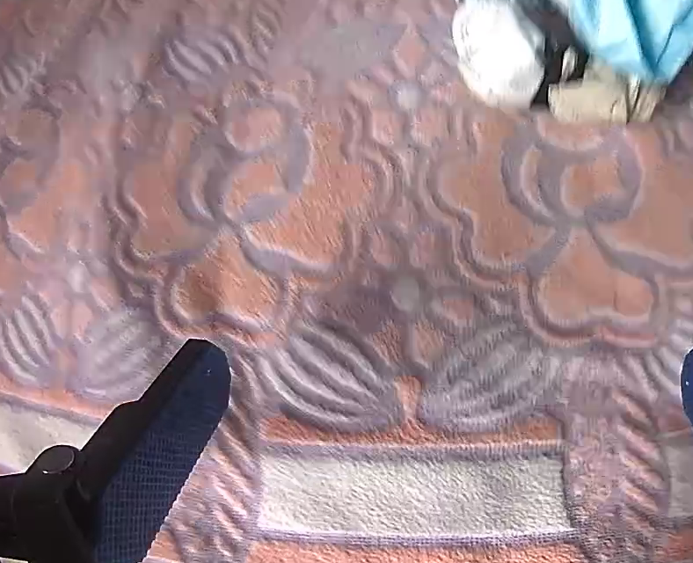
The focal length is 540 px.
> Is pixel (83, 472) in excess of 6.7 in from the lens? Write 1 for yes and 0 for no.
0
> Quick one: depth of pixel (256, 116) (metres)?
0.171 m.
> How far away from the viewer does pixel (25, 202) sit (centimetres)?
17.4 cm.
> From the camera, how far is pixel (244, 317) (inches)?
5.7 in.
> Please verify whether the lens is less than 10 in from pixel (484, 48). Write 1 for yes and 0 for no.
1
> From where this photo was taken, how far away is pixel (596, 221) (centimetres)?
13.9 cm.
